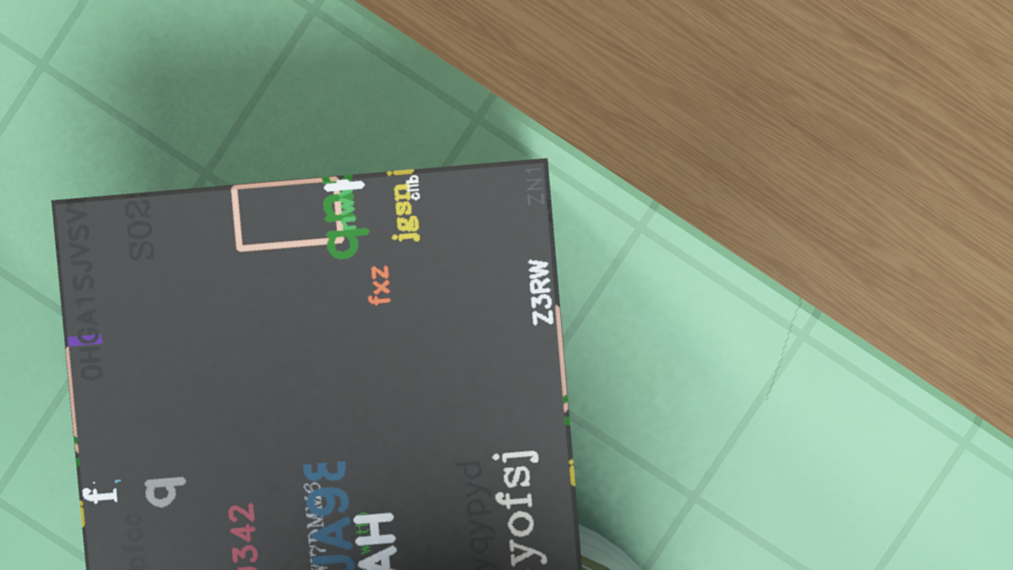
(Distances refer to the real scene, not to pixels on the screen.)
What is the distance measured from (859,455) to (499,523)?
143mm

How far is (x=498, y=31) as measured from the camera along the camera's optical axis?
1.331 meters

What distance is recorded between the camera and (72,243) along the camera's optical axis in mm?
294

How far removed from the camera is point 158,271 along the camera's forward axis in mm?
294

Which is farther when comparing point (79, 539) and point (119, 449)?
point (79, 539)

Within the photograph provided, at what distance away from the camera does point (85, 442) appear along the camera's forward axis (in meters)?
0.295

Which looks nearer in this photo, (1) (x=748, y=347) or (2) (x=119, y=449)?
(2) (x=119, y=449)

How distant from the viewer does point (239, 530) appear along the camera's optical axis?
296 mm

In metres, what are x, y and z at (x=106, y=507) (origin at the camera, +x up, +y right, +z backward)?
(-0.036, -0.064, -0.296)

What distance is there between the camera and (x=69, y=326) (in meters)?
0.295

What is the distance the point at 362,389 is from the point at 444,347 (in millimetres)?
15

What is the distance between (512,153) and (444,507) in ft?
0.437

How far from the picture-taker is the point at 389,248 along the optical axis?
294 mm

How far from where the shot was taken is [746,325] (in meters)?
0.412

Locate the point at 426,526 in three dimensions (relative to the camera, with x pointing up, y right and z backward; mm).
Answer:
(-39, -13, -296)

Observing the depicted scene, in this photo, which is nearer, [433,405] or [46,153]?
[433,405]

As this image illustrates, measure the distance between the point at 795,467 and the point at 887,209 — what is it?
95.1 cm
